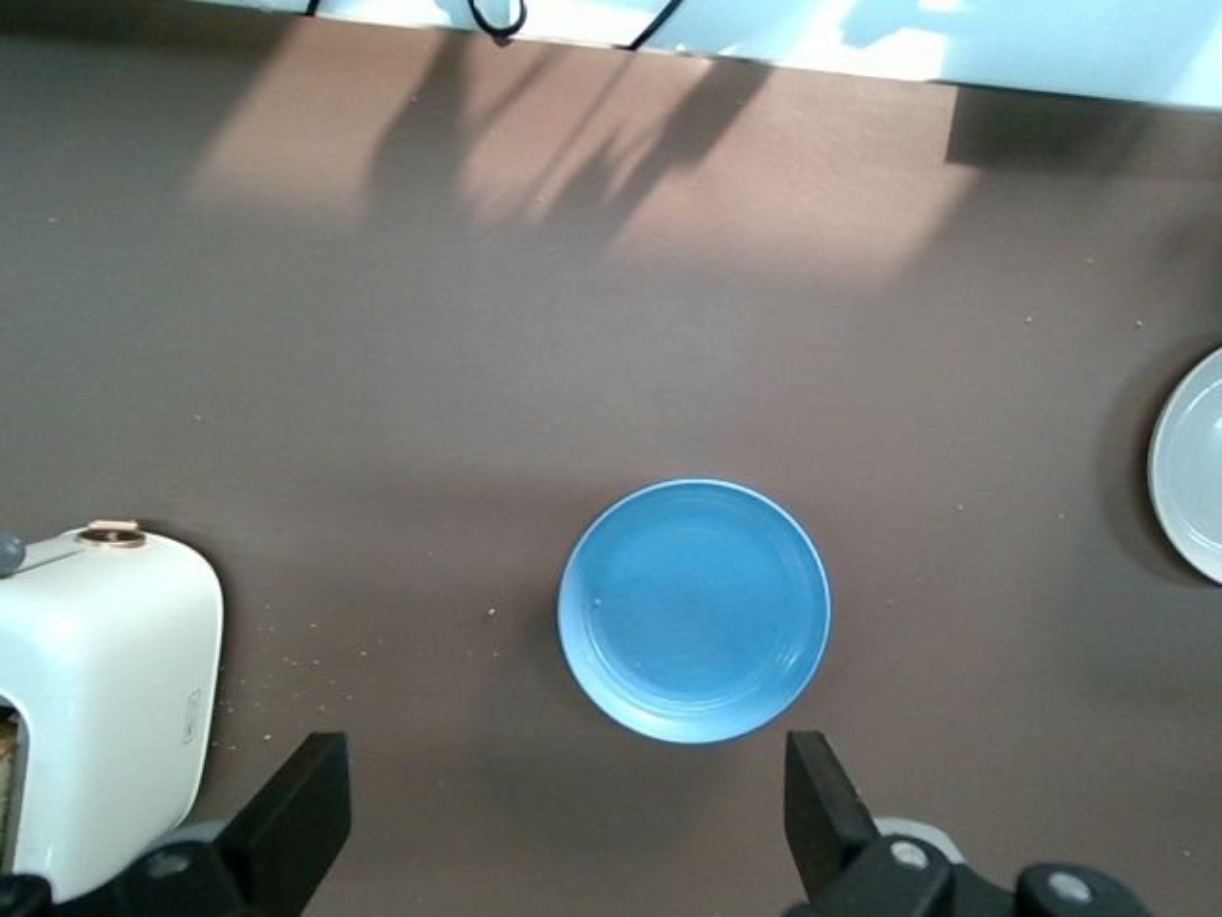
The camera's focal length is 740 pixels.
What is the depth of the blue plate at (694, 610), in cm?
53.9
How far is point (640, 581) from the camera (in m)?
0.554
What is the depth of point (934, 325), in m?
0.550
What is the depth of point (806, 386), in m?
0.551
